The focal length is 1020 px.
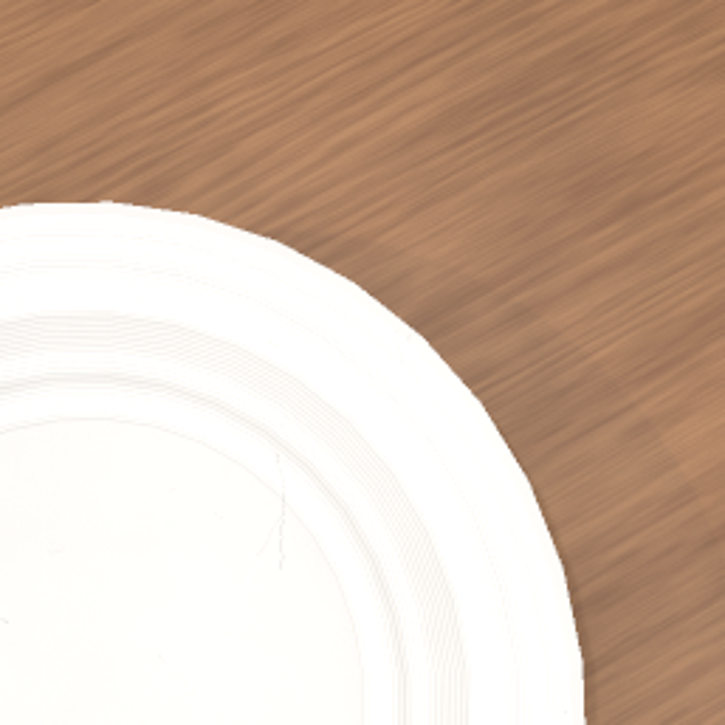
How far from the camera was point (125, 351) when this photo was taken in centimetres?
26.5

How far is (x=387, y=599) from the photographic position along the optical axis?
248 mm

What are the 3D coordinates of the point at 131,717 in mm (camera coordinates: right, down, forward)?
(-55, 86, 254)

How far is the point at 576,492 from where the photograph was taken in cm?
25.5

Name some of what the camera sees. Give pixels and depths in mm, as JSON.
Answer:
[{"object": "plate", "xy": [91, 582], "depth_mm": 261}]

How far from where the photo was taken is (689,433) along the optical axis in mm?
254

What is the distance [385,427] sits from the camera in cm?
24.9

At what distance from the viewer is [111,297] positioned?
0.264 meters

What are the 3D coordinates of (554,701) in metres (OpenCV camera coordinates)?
(0.044, 0.077, 0.228)

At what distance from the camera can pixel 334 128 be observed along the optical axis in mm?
281

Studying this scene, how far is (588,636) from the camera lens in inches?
9.76
